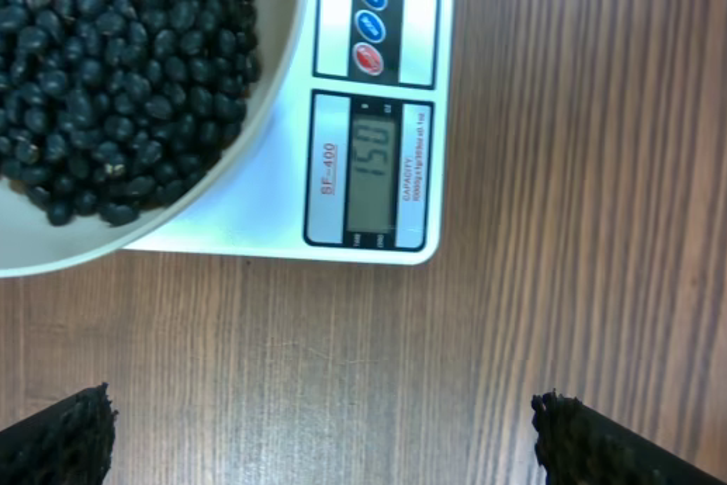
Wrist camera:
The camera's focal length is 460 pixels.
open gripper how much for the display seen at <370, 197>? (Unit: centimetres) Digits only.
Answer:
1.9
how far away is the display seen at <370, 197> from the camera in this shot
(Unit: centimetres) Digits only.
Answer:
20.2
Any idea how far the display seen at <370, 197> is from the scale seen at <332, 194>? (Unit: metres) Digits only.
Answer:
0.017
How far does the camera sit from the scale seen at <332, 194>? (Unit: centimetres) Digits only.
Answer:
19.9
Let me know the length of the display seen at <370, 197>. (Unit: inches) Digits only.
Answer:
2.0
